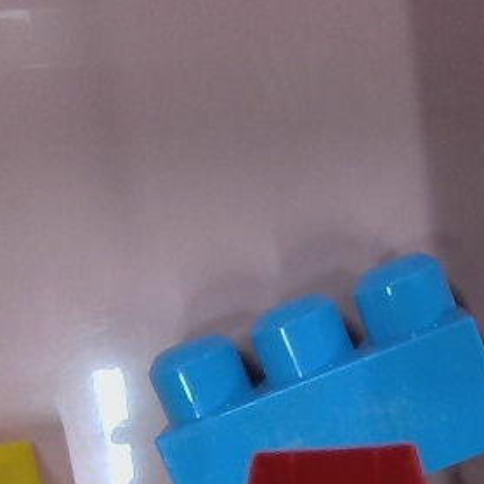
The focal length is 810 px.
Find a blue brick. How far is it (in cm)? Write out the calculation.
Pixel: (418, 384)
Edges: (165, 462), (481, 340)
Span in the image = √((481 − 165)² + (462 − 340)²) = 339 px
Actual span ≈ 9.5 cm
Depth = focal length × actual span / span in the image = 810 × 9.5 / 339 = 22.7 cm
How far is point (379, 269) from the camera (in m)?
0.231
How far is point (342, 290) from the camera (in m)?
0.253
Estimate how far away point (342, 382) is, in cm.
22.3
